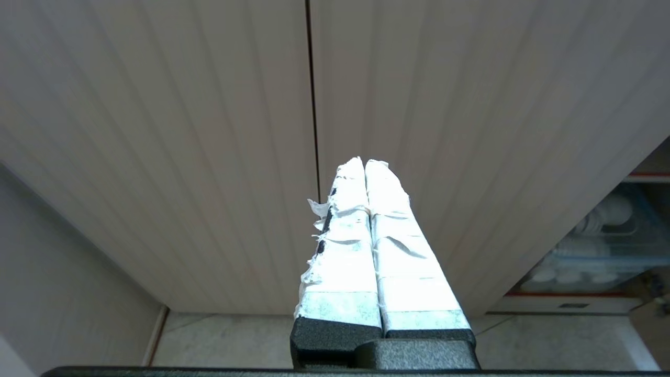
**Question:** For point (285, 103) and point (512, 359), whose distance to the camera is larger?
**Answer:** point (512, 359)

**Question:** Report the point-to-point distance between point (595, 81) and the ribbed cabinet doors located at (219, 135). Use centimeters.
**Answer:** 40.1

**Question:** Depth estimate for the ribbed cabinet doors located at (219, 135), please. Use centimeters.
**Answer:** 39.9

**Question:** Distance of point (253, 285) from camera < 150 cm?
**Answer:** Yes.

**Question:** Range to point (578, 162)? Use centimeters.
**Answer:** 42.7

